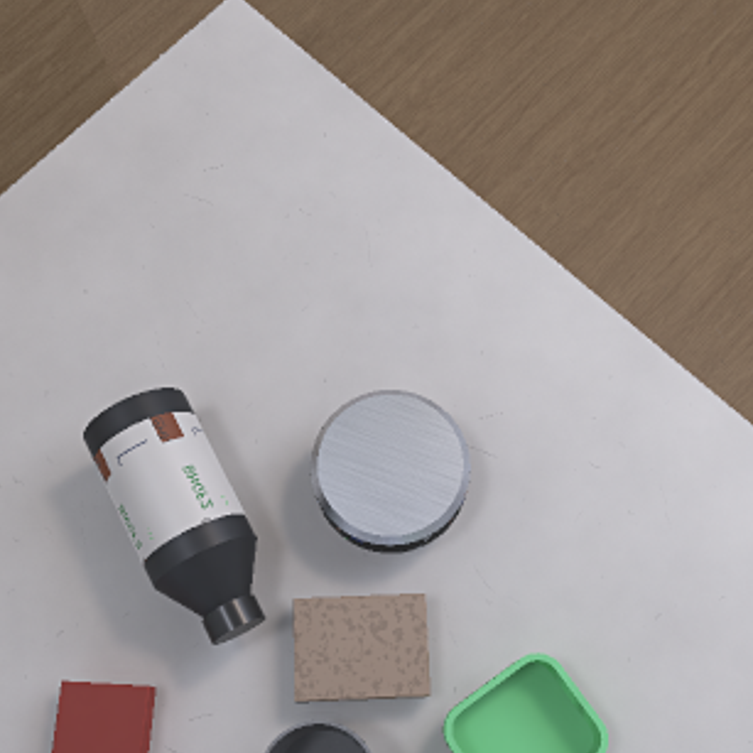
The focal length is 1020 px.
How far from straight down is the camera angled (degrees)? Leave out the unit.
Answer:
19
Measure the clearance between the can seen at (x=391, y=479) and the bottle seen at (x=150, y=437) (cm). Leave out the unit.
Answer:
3.7
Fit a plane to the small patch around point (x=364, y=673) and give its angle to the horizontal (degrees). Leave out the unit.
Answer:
0
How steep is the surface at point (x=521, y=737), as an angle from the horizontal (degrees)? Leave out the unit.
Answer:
0
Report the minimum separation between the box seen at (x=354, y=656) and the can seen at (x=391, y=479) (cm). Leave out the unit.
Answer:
2.4
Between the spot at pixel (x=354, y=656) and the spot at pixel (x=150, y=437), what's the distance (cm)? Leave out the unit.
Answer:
15.3
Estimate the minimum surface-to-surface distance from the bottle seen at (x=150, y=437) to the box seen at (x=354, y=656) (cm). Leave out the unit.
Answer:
1.5
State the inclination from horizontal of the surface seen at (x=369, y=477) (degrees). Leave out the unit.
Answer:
0
